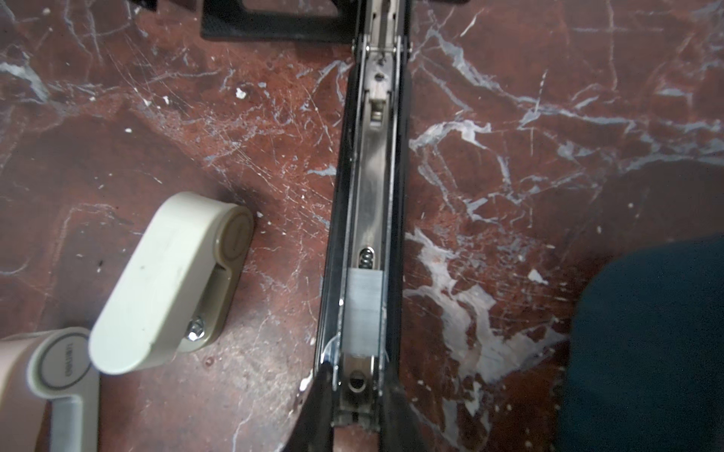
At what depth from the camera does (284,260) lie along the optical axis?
0.125m

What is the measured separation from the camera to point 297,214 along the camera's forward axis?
0.128 meters

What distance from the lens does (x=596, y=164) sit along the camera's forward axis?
0.401 ft

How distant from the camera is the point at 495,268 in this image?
0.118 meters

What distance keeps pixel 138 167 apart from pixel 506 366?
20.4 cm

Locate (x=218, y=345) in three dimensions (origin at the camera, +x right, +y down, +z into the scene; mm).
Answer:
(-64, 52, 121)

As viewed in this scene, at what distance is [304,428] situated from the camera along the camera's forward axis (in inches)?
2.33

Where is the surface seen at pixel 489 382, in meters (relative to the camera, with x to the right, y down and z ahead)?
(0.060, 0.064, 0.112)

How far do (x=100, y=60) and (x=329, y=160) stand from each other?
14.9 cm

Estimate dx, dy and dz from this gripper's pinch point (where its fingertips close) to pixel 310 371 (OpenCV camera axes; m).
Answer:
(-0.018, 0.011, 0.023)

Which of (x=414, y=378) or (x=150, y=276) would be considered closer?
(x=150, y=276)

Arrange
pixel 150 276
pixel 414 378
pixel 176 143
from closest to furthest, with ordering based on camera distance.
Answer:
pixel 150 276 → pixel 414 378 → pixel 176 143

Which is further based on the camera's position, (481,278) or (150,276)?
(481,278)

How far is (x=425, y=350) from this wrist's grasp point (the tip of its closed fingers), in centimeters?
4.0

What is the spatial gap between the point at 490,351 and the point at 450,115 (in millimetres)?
108

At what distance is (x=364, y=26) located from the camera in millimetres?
114

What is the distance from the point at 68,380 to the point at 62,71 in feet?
0.525

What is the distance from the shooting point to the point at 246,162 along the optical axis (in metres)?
0.134

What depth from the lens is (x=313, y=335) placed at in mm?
119

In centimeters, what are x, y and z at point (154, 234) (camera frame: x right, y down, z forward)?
(-7.6, 0.2, 9.7)

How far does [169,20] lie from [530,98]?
0.206 m

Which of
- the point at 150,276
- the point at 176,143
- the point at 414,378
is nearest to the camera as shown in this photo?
the point at 150,276

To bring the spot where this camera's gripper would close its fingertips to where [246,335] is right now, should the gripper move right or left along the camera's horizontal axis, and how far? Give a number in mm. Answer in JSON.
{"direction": "left", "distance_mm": 49}

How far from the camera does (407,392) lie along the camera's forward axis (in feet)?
0.371

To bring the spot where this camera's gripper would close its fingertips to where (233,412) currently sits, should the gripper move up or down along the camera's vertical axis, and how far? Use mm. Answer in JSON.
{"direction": "down", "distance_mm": 29}

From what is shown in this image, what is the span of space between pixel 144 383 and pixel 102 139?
12.4cm

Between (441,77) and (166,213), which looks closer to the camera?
(166,213)
